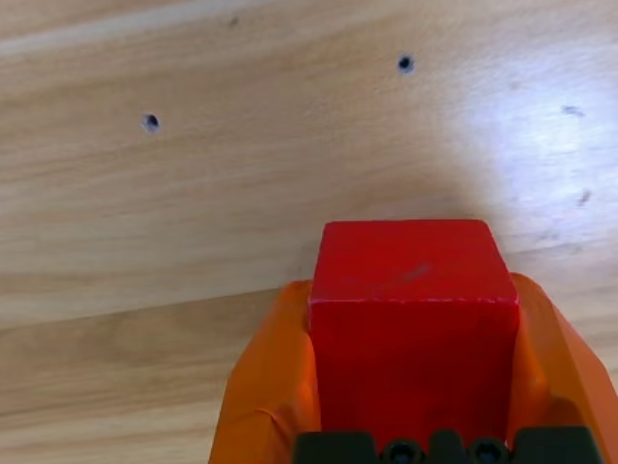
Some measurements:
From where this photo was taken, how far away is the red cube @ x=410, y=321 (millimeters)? Somewhere near 108mm.
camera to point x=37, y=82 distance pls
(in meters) Looks like 0.157m.
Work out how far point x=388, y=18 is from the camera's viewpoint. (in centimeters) 13.9cm, roughly.
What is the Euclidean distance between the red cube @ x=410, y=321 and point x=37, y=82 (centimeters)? That's roughly 11.5cm.
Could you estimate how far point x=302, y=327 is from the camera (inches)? Maybe 4.6in.
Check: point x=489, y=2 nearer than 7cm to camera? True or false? False.
